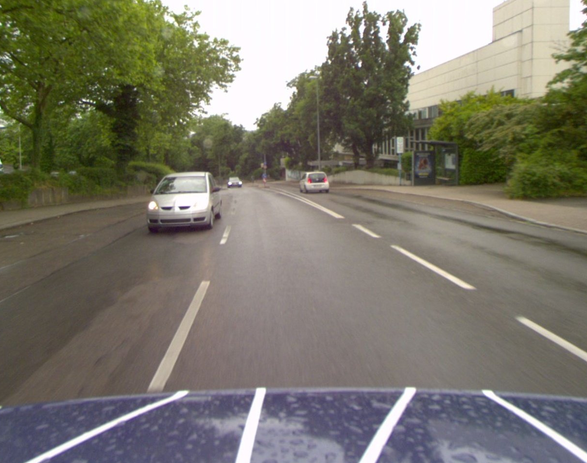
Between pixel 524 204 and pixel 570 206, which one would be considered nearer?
pixel 570 206

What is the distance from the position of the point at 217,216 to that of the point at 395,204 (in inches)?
346

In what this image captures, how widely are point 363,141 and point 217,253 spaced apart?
34206mm

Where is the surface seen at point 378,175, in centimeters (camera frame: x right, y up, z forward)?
(695, 475, 3737)

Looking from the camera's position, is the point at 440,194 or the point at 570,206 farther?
the point at 440,194

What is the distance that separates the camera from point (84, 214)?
56.6 feet

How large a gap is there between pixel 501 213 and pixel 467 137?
8.64 m

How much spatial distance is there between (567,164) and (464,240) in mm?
10617

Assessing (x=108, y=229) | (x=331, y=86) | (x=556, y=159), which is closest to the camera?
(x=108, y=229)

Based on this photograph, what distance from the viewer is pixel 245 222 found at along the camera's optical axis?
44.3 ft

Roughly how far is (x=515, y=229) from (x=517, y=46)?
96.1 feet

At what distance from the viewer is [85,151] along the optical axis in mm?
66630

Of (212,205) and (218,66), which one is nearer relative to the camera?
(212,205)

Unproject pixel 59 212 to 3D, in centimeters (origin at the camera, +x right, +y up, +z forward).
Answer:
(-922, 74, 1676)

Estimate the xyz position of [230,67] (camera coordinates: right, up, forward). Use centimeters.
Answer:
(-380, 964, 2477)

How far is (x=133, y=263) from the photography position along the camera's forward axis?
8145mm

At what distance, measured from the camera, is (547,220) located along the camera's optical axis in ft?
40.9

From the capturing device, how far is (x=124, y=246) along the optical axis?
33.5 ft

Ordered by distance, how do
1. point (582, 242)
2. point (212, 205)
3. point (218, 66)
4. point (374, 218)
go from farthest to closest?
point (218, 66) → point (374, 218) → point (212, 205) → point (582, 242)

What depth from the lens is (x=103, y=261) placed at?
8482 mm

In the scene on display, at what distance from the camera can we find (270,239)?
10308 millimetres

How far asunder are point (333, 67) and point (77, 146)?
48.9 m

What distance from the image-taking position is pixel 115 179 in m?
25.0
